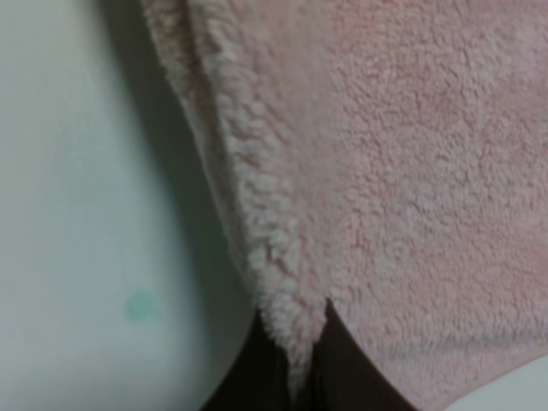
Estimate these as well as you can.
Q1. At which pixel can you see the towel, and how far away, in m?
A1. [412, 172], 0.162 m

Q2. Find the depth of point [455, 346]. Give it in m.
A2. 0.176

